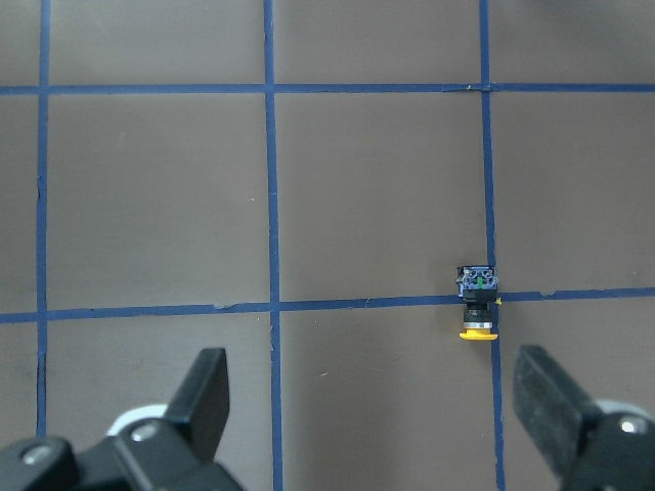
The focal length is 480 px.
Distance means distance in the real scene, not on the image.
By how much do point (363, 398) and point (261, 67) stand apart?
0.374 m

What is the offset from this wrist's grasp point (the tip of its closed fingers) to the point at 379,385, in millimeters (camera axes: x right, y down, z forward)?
(35, 113, 352)

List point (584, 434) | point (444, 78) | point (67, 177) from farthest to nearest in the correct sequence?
1. point (444, 78)
2. point (67, 177)
3. point (584, 434)

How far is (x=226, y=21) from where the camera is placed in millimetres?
520

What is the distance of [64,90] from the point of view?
503mm

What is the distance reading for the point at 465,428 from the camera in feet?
1.692

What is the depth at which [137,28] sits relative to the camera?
0.512 m

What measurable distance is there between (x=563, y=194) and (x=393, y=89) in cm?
22.5

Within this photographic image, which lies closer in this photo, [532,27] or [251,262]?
[251,262]

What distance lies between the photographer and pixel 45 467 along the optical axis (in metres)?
0.089

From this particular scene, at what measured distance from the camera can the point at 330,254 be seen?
1.689 feet

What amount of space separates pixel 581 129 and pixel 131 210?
50.5 cm

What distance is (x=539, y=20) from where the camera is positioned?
1.794 ft

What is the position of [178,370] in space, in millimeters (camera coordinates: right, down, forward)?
(-163, 132, 497)

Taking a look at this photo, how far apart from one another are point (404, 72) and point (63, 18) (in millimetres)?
370

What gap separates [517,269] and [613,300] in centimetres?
11.6

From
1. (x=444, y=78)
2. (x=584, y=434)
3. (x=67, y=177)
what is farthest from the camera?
(x=444, y=78)

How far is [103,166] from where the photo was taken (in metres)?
0.502

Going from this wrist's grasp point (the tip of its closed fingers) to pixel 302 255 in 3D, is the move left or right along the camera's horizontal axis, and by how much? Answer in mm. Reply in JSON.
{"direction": "left", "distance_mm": 47}

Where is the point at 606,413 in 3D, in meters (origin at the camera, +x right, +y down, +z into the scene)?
(0.063, 0.039, 0.110)

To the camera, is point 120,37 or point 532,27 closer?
point 120,37

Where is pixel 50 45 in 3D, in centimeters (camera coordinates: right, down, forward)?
(-30.2, -21.0, 50.4)

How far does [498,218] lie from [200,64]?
36.7 cm

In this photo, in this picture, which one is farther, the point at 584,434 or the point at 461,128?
the point at 461,128

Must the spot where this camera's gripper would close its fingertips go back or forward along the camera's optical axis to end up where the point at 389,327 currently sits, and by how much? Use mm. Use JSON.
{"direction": "forward", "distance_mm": 357}

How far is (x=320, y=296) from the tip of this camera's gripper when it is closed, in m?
0.354

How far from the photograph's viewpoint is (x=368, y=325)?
0.514 m
